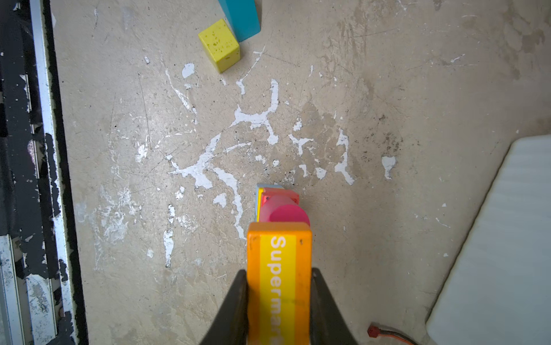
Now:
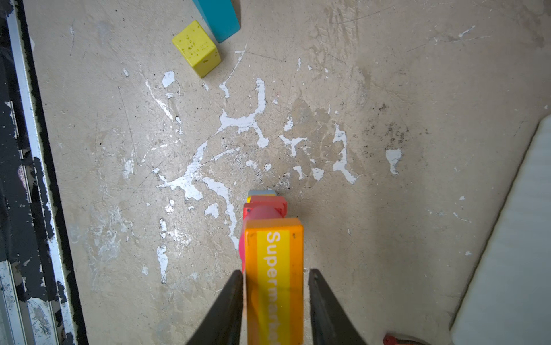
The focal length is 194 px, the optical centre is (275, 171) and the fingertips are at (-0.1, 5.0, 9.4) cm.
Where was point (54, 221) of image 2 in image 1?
[61, 198]
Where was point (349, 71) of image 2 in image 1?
[355, 82]
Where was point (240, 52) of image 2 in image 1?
[258, 52]
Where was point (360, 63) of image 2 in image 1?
[365, 76]
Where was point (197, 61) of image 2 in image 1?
[220, 57]
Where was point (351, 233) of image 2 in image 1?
[346, 229]
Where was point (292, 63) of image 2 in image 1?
[305, 69]
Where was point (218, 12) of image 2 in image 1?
[242, 13]
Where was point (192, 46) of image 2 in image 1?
[217, 42]
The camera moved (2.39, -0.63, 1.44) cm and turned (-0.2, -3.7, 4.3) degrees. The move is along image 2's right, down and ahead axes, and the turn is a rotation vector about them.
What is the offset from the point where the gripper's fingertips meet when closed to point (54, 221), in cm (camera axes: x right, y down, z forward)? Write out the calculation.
Match in image 1: (61, 198)
Lens distortion: small
With the camera's turn undone = (61, 198) rotated by (0.2, 3.7, -4.3) degrees = (89, 210)
Parallax in x = 89 − 54 = 35 px
Pixels from centre = 89 − 275 = -186 px
Depth = (focal length × move right − pixels from centre × move ahead) ÷ parallax = (194 × 2.39 − (-186) × 1.44) ÷ 35 = (463.66 − (-267.84)) ÷ 35 = 731.5 ÷ 35 = 20.9 cm
Right of the camera ≈ -23.9 cm
Down from the camera ≈ 5.1 cm
From the fingertips = (right, down, depth) − fingertips = (-23.9, 5.1, 20.9) − (-0.1, 5.0, 9.4) = (-23.8, 0.1, 11.5) cm
Is that point where the fingertips would close? no
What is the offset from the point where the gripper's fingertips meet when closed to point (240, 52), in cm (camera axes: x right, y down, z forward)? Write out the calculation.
Match in image 1: (258, 52)
Lens distortion: small
With the camera's turn undone = (258, 52) rotated by (0.2, 3.7, -4.3) degrees = (262, 53)
Parallax in x = 262 − 240 = 22 px
Pixels from centre = 262 − 275 = -13 px
Depth = (focal length × move right − pixels from centre × move ahead) ÷ parallax = (194 × 2.39 − (-13) × 1.44) ÷ 22 = (463.66 − (-18.72)) ÷ 22 = 482.38 ÷ 22 = 21.9 cm
Right of the camera ≈ -4.0 cm
Down from the camera ≈ -12.5 cm
From the fingertips = (right, down, depth) − fingertips = (-4.0, -12.5, 21.9) − (-0.1, 5.0, 9.4) = (-3.9, -17.5, 12.5) cm
Is that point where the fingertips would close? no
